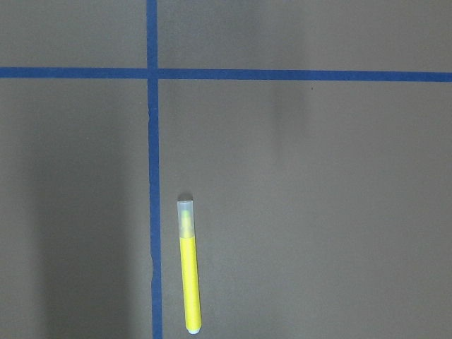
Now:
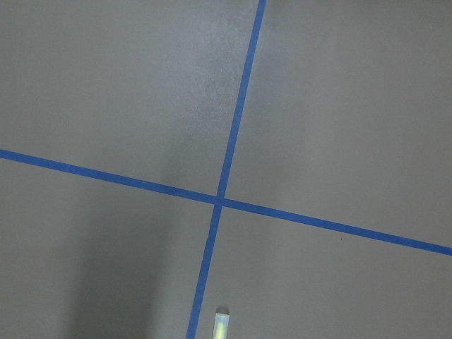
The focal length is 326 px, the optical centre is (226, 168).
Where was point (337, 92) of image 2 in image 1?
out of view
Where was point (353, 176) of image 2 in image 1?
[267, 47]
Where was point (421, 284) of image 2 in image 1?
[351, 151]
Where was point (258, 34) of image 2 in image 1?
out of view
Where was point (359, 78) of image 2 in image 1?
out of view
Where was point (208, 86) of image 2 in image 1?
out of view
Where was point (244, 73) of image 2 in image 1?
out of view
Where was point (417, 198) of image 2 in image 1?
[341, 60]
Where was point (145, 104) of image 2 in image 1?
out of view
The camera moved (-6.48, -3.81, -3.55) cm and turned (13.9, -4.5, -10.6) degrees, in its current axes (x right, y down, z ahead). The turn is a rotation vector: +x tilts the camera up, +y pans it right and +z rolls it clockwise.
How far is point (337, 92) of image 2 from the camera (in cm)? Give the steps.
Match in image 1: out of view, so can't triangulate
Estimated depth: about 39.4 cm
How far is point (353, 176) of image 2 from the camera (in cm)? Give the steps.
Match in image 1: (267, 47)
Lens distortion: small
Corrected for the turn = (267, 47) rotated by (-13.9, 4.5, 10.6) degrees = (304, 141)
Disparity in x = 304 - 353 = -49 px
Pixels from centre = 304 - 226 = 78 px
Depth = (focal length * move right - pixels from centre * move ahead) / disparity = (326 * (-6.48) - 78 * (-3.55)) / (-49) = (-2112.48 - (-276.9)) / (-49) = -1835.58 / (-49) = 37.5 cm
